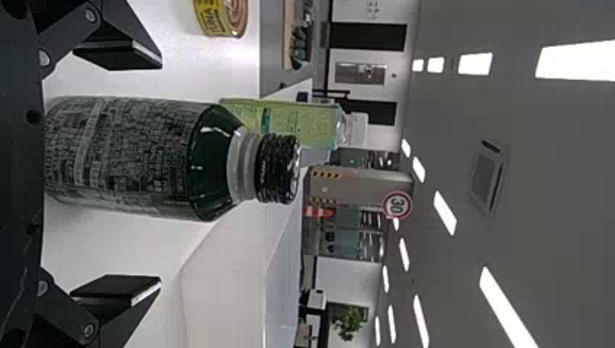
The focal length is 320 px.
- d(the spot at x=358, y=158, the dark bottle @ x=145, y=158): 11.36 m
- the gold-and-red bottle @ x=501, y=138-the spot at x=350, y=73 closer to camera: can't see any gold-and-red bottle
- the spot at x=324, y=115 z distance from camera: 0.36 m
